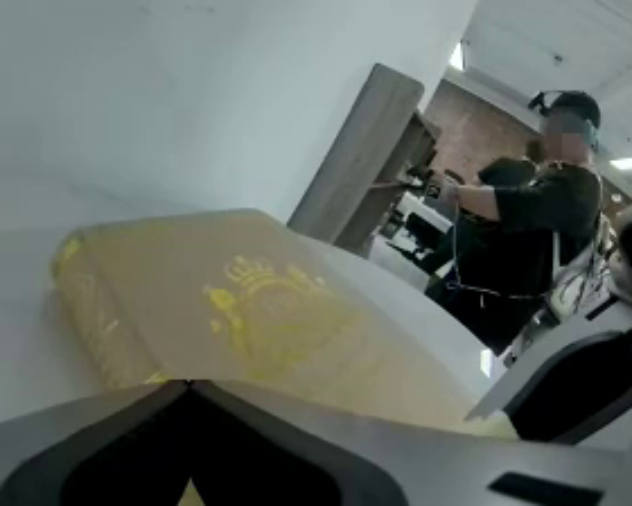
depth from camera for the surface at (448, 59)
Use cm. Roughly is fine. 148cm.
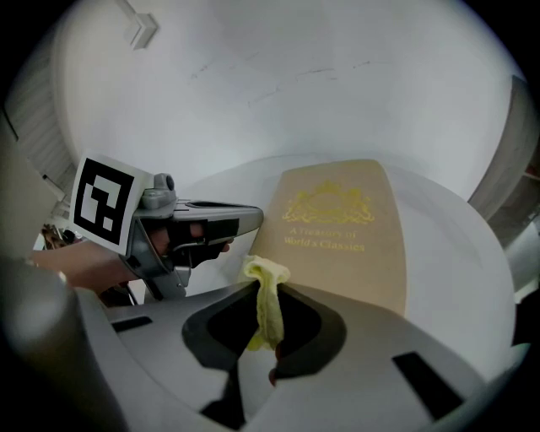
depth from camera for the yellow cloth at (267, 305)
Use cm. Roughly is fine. 9cm.
